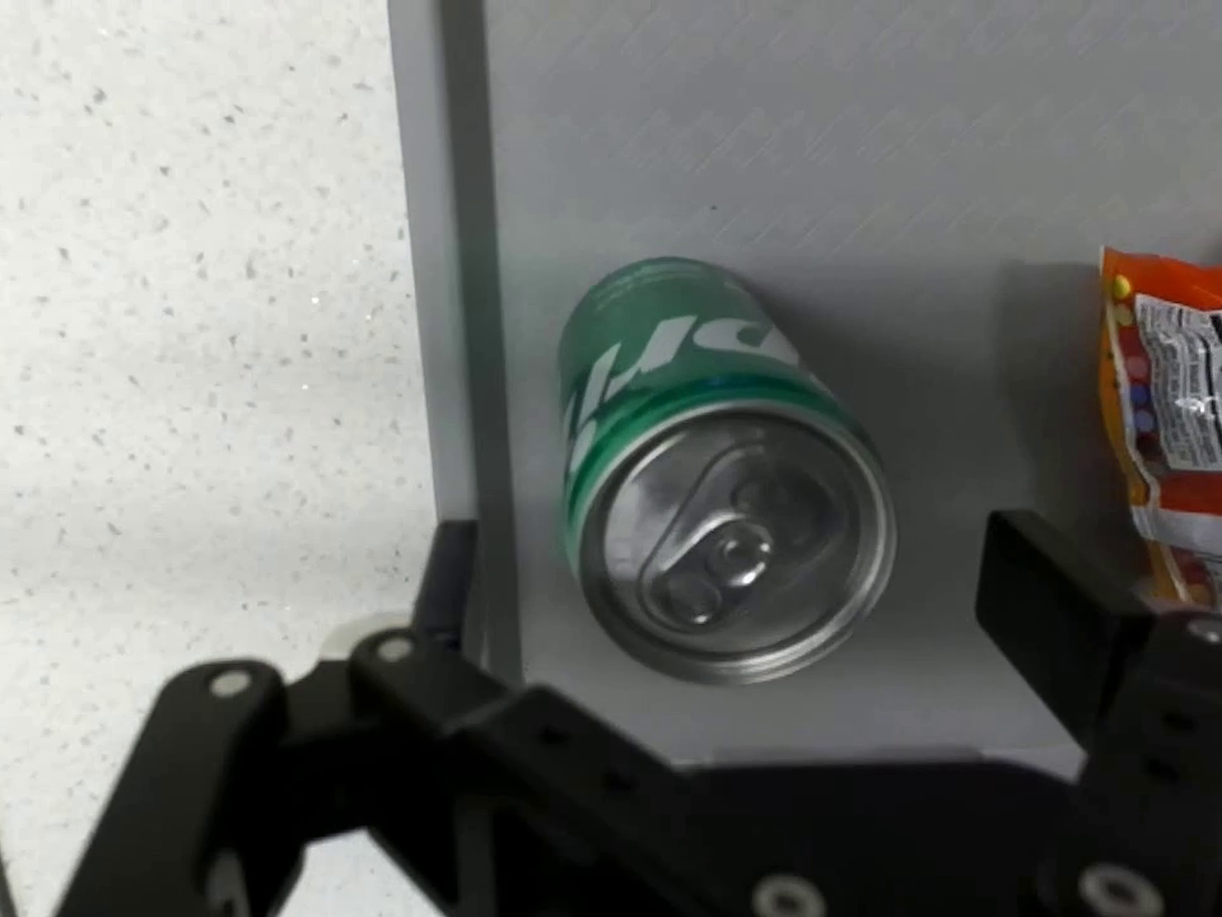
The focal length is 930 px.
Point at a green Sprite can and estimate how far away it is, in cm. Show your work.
Pixel: (727, 488)
Endpoints: (578, 579), (818, 381)
Span in the image = sqrt((818 - 578)^2 + (579 - 381)^2) = 311 px
Physical span: about 5.2 cm
Distance from the camera = focal length * physical span / span in the image = 930 * 5.2 / 311 = 15.5 cm
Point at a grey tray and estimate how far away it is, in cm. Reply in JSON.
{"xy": [890, 150], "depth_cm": 23.0}
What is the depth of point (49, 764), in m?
0.306
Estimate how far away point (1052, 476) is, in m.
0.266
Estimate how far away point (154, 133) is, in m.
0.229
